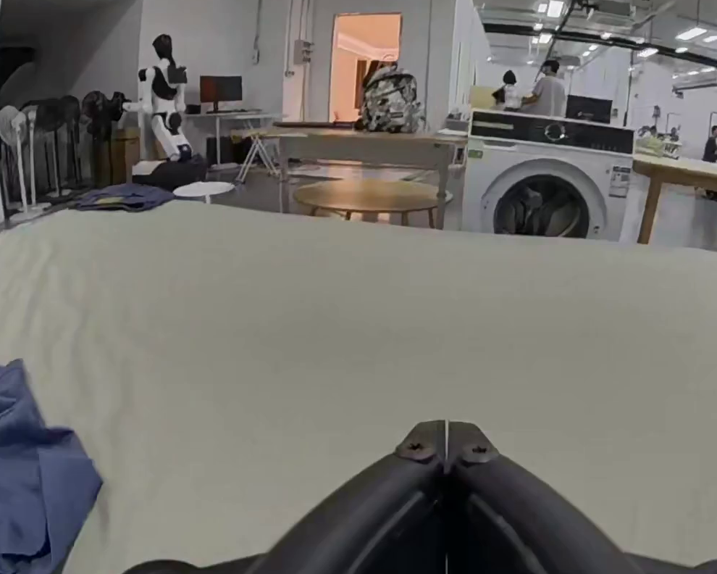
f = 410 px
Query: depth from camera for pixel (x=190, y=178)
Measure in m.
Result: Approximately 3.65m.
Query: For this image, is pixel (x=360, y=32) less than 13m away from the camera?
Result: yes
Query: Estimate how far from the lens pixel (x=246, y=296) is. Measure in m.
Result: It's roughly 0.60m from the lens.
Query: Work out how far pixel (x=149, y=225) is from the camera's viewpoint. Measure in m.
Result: 0.91m from the camera.
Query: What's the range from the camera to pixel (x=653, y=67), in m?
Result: Close to 5.54m.
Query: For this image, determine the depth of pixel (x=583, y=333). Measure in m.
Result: It's roughly 0.49m from the lens.
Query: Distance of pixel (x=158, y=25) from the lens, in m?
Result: About 4.16m.
